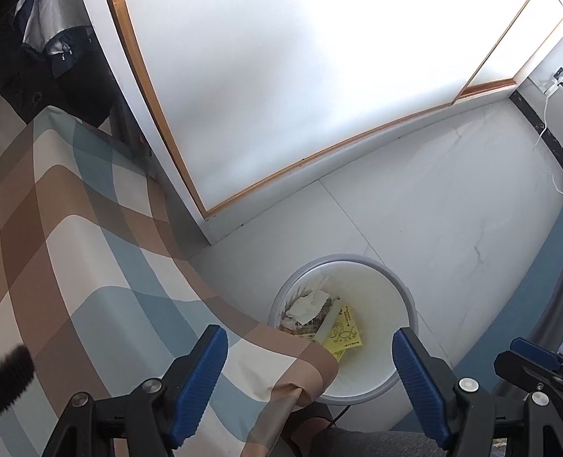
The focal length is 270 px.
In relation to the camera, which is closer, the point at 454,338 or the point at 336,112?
the point at 336,112

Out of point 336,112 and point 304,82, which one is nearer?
point 304,82

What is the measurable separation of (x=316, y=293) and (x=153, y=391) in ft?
1.503

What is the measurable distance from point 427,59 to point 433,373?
0.553 m

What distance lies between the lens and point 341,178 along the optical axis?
0.649 meters

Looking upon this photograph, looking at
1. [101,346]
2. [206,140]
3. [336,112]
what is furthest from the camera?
[336,112]

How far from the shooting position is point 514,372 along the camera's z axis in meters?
0.098

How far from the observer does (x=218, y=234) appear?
1.831 ft

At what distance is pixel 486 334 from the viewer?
47.2 cm

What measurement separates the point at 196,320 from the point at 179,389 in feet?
0.569

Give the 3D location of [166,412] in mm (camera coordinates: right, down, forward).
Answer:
(-36, 53, 62)

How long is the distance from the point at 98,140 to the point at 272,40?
235 mm

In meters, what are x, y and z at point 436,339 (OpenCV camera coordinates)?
(0.350, 0.246, 0.507)

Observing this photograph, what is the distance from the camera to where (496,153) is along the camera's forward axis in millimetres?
741

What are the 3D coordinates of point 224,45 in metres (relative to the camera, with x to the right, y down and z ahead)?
(-0.060, -0.181, 0.220)

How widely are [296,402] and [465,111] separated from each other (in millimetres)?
1092

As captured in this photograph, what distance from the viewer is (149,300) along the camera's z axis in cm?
18.4

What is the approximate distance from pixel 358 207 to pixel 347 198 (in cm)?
3.3

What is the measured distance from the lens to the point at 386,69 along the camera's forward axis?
0.383 meters

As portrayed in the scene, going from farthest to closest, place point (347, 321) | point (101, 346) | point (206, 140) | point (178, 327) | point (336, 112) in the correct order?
point (347, 321), point (336, 112), point (206, 140), point (178, 327), point (101, 346)

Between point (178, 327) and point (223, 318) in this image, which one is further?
point (223, 318)

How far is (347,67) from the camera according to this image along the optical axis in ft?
1.119

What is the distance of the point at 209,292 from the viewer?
30.6 centimetres
